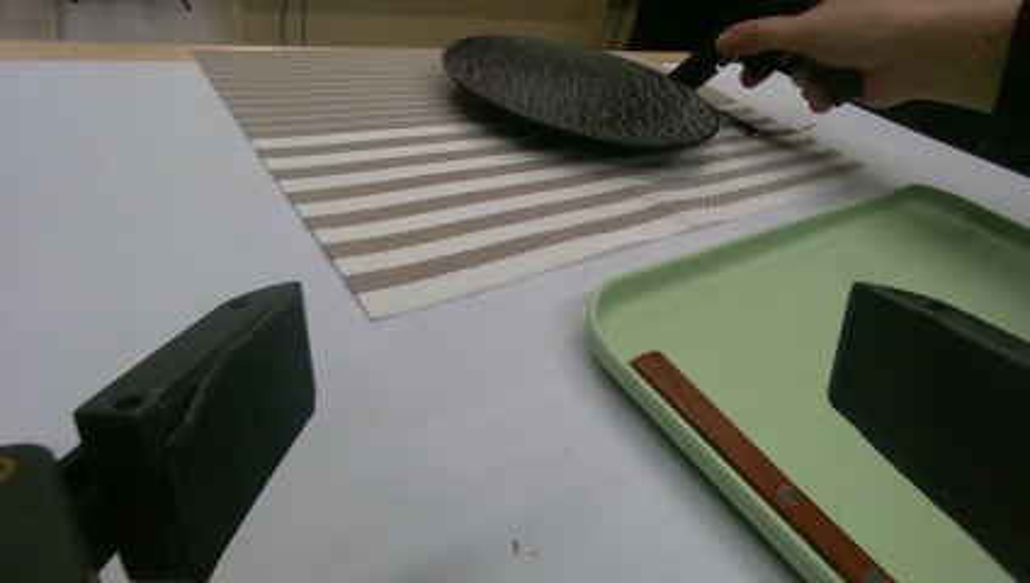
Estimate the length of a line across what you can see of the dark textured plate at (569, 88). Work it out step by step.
Real span ≈ 20.1 cm
Opposite edges: (446, 53), (714, 130)
Span in pixels = √((714 - 446)² + (130 - 53)²) = 279 px
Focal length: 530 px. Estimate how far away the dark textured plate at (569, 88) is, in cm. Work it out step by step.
Distance = focal length × real span / span in pixels = 530 × 20.1 / 279 = 38.2 cm
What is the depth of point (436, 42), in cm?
163.4
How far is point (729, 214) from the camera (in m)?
0.321
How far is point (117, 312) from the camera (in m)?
0.172
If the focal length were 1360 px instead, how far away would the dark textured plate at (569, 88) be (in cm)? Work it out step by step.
Distance = focal length × real span / span in pixels = 1360 × 20.1 / 279 = 98.0 cm
